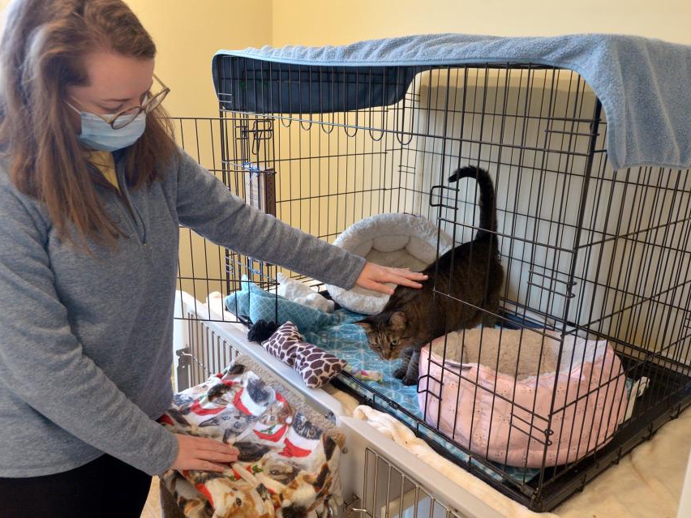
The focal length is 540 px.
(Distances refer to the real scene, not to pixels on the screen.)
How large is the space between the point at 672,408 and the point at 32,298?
1.65 meters

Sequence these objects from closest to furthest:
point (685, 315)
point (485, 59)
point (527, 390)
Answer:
point (485, 59), point (527, 390), point (685, 315)

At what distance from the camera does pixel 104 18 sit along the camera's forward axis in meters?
0.80

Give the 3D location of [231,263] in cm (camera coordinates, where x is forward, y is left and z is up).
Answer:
(215, 45, -2)

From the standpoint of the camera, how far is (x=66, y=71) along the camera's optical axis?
799 millimetres

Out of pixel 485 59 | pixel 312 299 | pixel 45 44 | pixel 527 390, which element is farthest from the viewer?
pixel 312 299

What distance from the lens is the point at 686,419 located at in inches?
62.4

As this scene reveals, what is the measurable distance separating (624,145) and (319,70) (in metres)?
1.36

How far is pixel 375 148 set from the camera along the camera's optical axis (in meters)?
2.68

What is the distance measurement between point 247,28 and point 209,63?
322mm

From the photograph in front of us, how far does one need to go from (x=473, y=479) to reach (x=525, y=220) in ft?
3.90

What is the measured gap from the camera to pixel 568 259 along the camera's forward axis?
2016 mm

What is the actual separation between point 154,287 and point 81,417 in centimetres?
25

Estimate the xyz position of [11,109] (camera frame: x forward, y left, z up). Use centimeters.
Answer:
(80, 49, 22)

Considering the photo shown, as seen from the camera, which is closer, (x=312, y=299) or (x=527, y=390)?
(x=527, y=390)

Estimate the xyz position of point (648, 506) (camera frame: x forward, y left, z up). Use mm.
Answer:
(1258, -700, -572)

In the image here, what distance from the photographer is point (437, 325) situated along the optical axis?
162 centimetres

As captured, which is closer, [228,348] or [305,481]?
[305,481]

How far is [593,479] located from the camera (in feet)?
4.37

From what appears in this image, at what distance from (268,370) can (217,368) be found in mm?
464

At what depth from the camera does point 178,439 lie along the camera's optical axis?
39.5 inches

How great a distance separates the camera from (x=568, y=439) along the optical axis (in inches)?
49.7

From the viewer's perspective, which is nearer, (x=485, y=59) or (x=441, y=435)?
(x=485, y=59)
